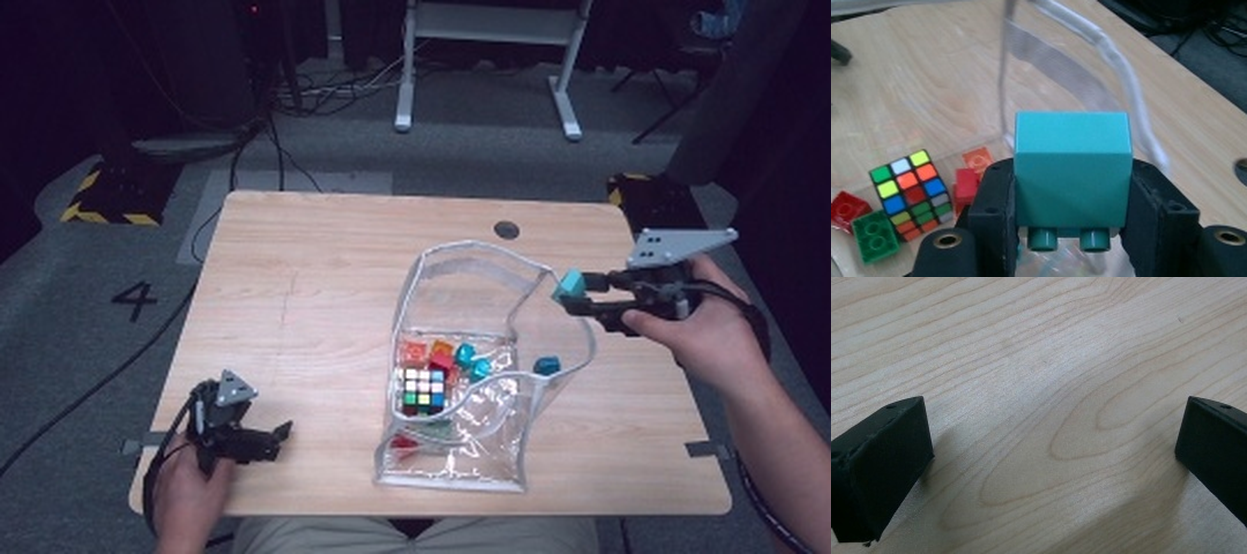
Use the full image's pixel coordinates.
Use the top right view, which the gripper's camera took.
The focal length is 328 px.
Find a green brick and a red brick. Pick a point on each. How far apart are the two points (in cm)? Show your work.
Green brick: at (876, 235), depth ≈ 30.1 cm
Red brick: at (845, 208), depth ≈ 31.7 cm
Difference in the image plane ≈ 4.5 cm
Depth difference = 31.7 − 30.1 = 1.6 cm
Straight-line distance = √(difference in the image plane² + depth difference²) = √(4.5² + 1.6²) = 4.8 cm
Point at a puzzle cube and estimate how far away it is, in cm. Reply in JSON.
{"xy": [910, 190], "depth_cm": 29.1}
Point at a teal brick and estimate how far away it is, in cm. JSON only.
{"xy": [1072, 164], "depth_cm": 9.2}
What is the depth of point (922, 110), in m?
0.421
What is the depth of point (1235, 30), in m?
1.758
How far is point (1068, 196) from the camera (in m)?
0.094
